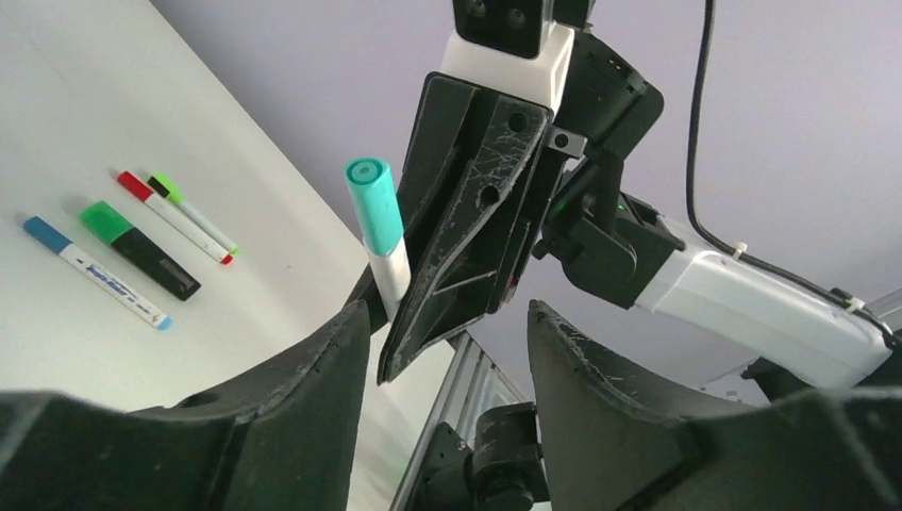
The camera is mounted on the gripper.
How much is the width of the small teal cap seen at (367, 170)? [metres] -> 0.012m.
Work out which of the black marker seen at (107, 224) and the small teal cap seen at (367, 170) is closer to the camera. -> The small teal cap.
